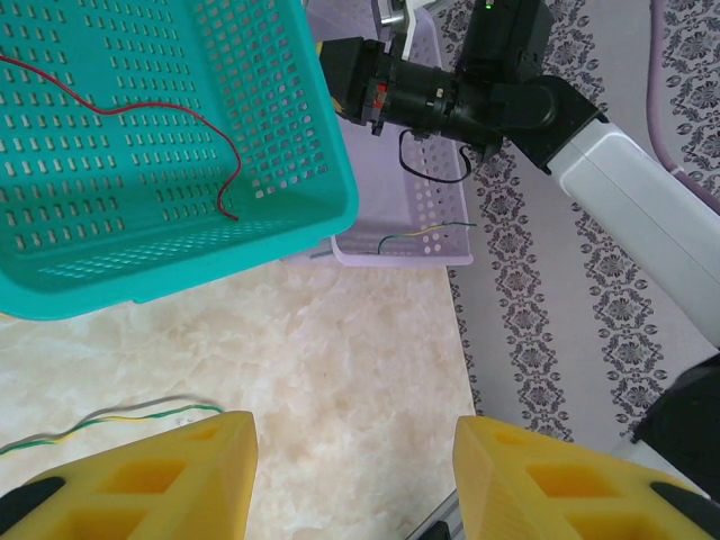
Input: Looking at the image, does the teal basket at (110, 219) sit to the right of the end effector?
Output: Nope.
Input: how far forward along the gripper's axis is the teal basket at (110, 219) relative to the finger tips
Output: 22.9 centimetres.
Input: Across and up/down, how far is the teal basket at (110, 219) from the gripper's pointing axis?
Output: 17.5 centimetres to the left / 3.1 centimetres down.
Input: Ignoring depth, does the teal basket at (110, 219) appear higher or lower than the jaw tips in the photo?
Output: Higher.
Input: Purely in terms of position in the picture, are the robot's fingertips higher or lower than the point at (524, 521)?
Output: Higher.
